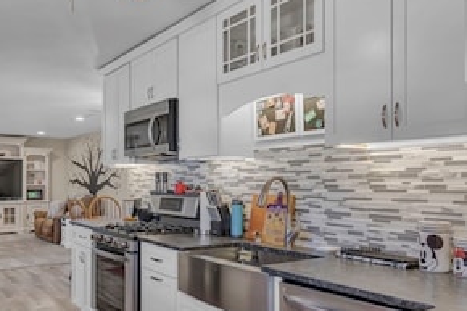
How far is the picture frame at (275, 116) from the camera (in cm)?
274.8
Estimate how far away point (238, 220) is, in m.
3.15
